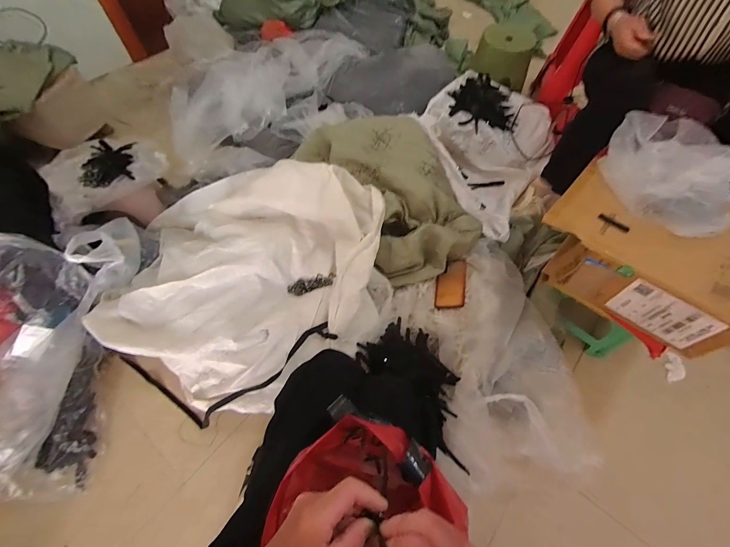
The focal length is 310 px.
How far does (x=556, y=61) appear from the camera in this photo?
1.34 meters

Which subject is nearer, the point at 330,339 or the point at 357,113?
the point at 330,339

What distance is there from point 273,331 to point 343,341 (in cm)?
17.2

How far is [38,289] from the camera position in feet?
2.38

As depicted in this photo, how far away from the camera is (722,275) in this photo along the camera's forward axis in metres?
0.59

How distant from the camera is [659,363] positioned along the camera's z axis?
0.88 metres

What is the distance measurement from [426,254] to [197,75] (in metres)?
1.23

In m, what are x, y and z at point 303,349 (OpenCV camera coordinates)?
(-0.143, 0.177, 0.721)

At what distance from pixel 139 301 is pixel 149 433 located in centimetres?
33.3

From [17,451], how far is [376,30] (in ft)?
6.52

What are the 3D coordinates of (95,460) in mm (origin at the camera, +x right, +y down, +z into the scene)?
(-644, 448, 738)

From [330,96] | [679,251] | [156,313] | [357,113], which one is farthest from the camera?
[330,96]

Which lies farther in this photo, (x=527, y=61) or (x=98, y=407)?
(x=527, y=61)

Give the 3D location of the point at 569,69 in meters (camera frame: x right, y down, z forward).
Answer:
(0.820, -0.820, 1.239)

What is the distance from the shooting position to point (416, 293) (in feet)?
2.78

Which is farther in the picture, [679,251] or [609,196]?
[609,196]

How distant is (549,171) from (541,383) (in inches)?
27.18

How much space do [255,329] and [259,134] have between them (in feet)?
2.61

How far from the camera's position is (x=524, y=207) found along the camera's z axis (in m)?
1.08

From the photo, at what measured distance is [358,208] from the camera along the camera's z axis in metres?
0.83

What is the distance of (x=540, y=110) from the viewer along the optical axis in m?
1.19

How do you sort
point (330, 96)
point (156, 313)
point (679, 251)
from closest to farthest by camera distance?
point (679, 251) < point (156, 313) < point (330, 96)

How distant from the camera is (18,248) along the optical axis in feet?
2.09
